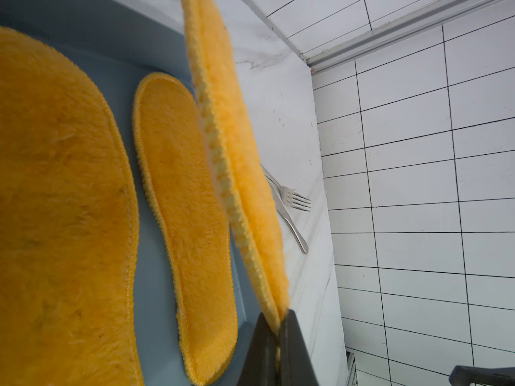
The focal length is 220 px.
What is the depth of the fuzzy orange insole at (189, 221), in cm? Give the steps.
Real size ≈ 23.3 cm
Edge pixels: (156, 73), (223, 371)
Size in the image = √((223 − 156)² + (371 − 73)²) = 305 px
Depth = focal length × real size ÷ size in the image = 220 × 23.3 ÷ 305 = 16.8 cm
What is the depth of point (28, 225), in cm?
9.2
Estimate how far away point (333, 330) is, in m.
0.491
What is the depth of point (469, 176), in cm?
43.8
